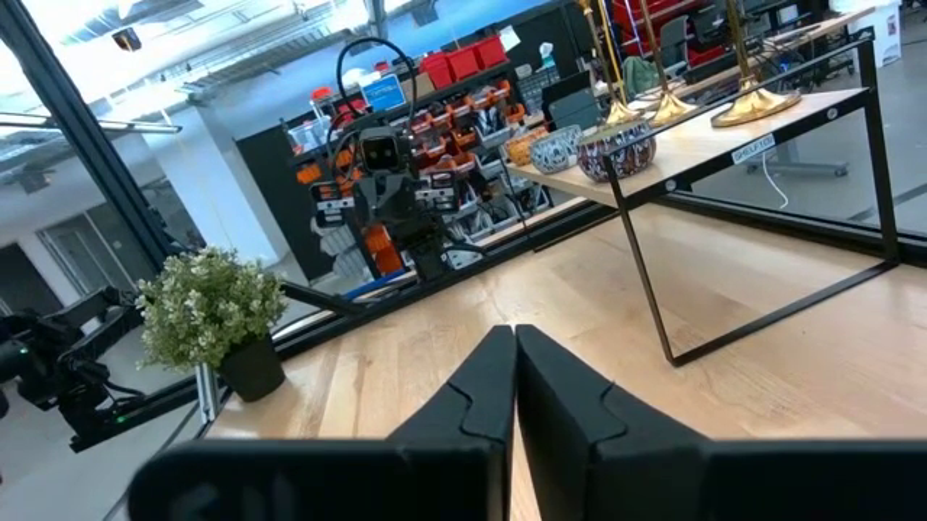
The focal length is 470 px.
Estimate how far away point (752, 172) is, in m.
3.13
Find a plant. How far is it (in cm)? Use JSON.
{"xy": [210, 304], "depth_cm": 57.5}
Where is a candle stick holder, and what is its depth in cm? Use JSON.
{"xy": [761, 103], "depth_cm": 38.1}
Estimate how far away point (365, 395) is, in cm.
54.1
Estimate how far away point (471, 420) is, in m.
0.06
